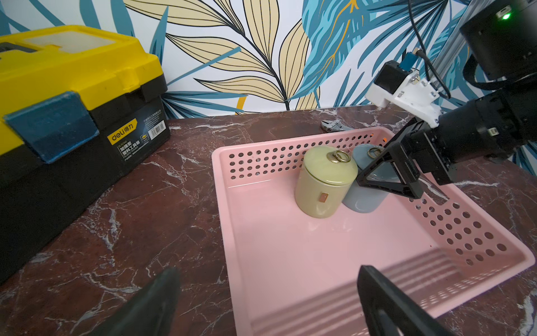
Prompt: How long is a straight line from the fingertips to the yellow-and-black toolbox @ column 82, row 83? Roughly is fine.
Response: about 31 centimetres

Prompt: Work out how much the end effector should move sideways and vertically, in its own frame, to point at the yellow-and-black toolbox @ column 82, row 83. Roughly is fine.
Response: 23 centimetres to the left, then 7 centimetres up

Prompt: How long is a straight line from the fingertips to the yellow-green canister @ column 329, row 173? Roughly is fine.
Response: about 19 centimetres

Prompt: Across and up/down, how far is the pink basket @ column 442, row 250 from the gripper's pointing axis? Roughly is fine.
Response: 28 centimetres to the right, then 16 centimetres down

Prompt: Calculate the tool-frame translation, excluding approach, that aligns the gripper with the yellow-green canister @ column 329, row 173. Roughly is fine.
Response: 8 centimetres to the right, then 4 centimetres down

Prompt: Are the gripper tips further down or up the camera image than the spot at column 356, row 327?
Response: up

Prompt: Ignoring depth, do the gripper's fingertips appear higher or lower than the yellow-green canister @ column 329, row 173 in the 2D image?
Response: lower

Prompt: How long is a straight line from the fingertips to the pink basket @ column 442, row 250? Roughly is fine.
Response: about 35 centimetres

